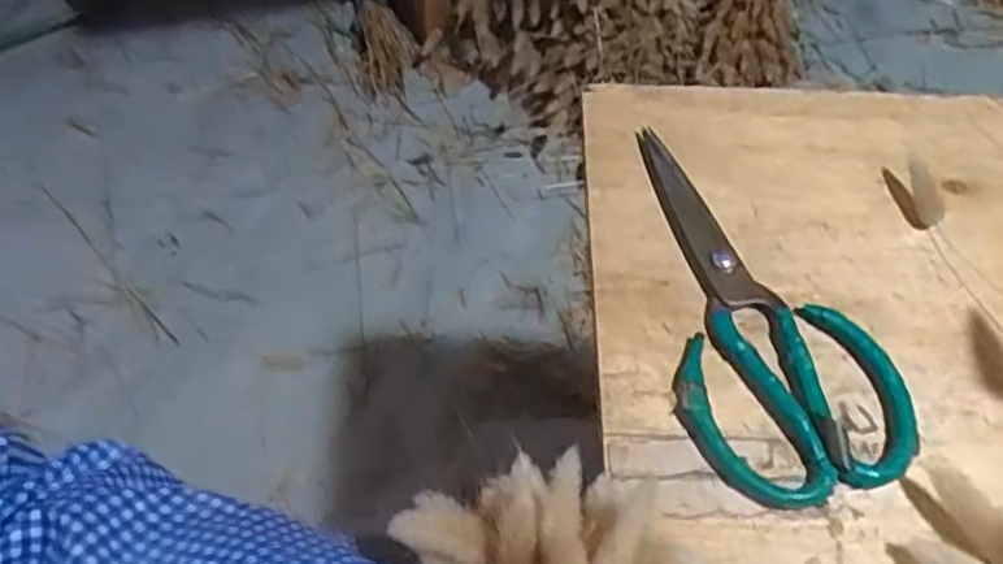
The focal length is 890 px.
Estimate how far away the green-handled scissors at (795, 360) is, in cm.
45.5
